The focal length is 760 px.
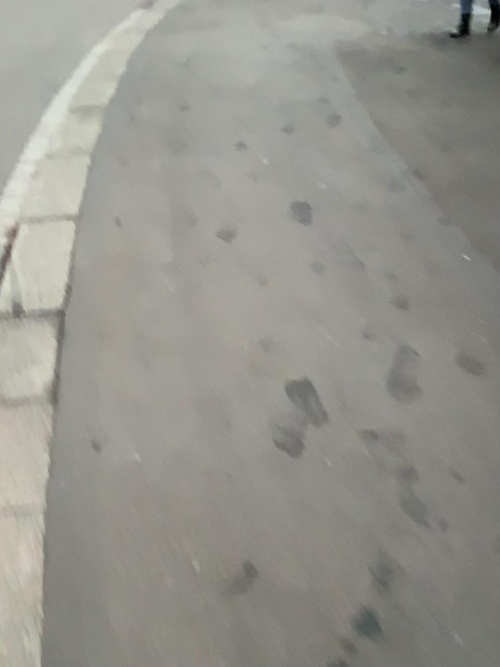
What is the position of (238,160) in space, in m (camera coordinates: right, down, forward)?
(-0.06, -0.90, 3.92)

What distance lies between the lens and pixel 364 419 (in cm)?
207

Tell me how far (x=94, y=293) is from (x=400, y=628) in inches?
65.8

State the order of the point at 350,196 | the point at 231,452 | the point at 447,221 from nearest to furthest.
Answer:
the point at 231,452 < the point at 447,221 < the point at 350,196

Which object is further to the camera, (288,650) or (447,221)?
(447,221)

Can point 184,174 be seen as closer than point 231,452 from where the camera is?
No

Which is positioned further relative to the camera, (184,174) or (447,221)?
(184,174)

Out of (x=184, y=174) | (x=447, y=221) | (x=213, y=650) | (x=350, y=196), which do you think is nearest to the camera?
(x=213, y=650)

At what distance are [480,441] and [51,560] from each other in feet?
3.62

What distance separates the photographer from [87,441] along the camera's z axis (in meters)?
2.01

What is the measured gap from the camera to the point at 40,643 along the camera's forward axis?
1.47 m

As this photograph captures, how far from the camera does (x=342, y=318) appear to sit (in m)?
2.54

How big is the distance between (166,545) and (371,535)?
0.46 metres

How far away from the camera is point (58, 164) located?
156 inches

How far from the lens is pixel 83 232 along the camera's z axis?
10.5 feet

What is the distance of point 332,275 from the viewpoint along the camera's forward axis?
281 centimetres

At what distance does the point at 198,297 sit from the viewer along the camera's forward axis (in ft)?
8.83

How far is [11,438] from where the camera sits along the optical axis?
2055 millimetres

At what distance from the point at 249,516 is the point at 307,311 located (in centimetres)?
99

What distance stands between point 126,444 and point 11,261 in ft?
4.36

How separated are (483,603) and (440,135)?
10.7 ft

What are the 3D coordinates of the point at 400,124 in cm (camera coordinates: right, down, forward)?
(88, -122, 445)

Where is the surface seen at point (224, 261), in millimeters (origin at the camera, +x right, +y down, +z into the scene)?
(-100, -279, 2927)
